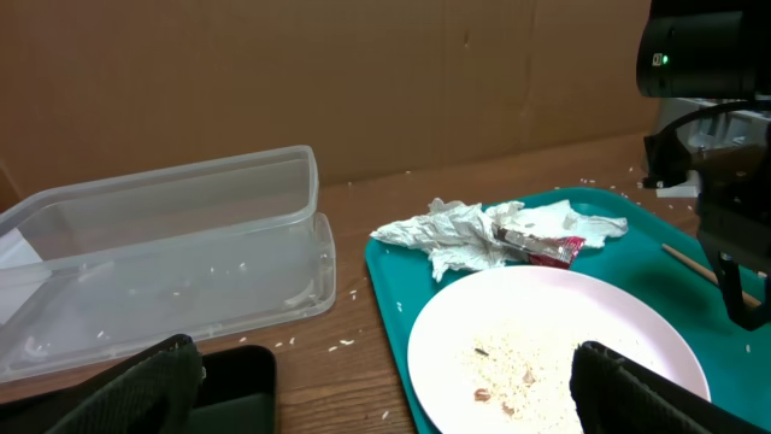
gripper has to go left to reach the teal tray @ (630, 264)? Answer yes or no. No
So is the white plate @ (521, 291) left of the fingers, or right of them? right
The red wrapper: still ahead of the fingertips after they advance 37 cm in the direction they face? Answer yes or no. No
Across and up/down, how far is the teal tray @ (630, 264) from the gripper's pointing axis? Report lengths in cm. 22.9 to the right; 12.7 down
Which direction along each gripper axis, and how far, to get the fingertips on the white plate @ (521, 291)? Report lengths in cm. 11.3 to the right; 12.8 down; 19.9 forward
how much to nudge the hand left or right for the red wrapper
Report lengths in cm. 14.5 to the right
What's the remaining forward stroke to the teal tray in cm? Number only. 23.9
